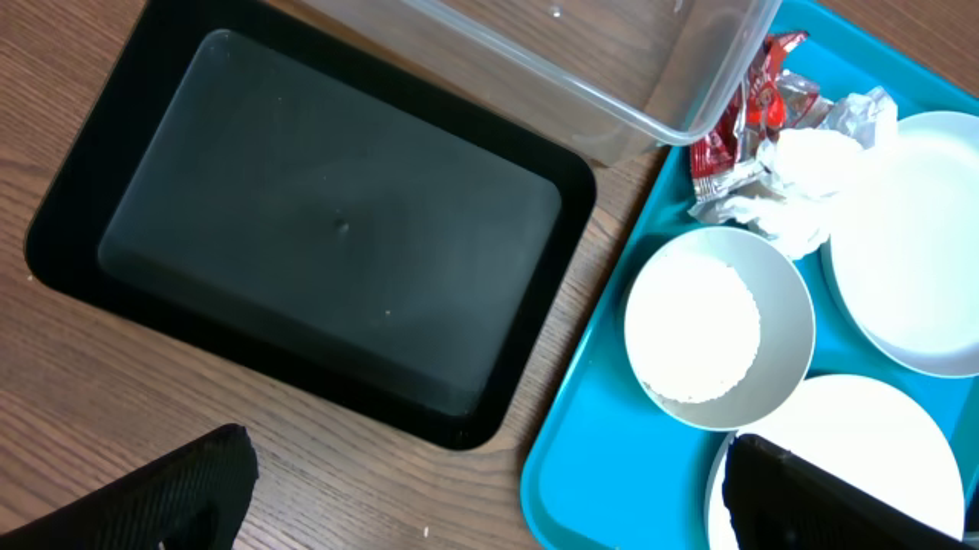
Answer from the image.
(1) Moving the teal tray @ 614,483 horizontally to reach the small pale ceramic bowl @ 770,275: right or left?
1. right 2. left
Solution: 1.
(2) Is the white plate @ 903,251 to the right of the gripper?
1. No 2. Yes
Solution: 2.
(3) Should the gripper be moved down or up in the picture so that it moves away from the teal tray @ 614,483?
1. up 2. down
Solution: 1.
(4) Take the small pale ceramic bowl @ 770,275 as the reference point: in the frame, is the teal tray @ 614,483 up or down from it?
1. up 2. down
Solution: 2.
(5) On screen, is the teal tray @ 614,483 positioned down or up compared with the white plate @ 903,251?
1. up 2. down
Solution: 2.
